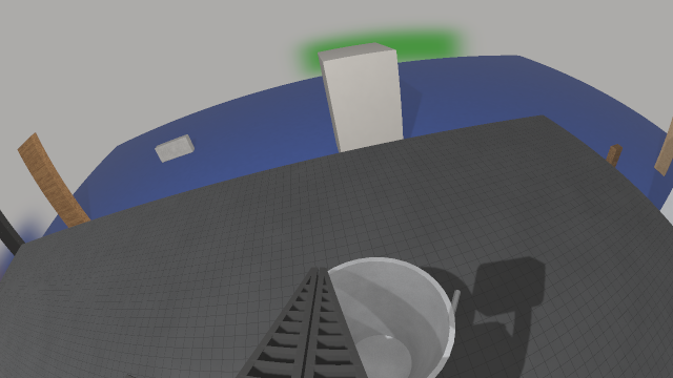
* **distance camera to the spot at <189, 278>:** 29 cm
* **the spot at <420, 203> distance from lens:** 33 cm
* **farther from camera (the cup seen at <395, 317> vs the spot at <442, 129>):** The spot at <442, 129>
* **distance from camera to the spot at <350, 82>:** 146 cm
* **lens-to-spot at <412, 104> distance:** 263 cm
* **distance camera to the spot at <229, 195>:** 42 cm
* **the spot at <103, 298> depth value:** 27 cm
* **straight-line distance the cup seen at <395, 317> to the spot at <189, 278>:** 26 cm
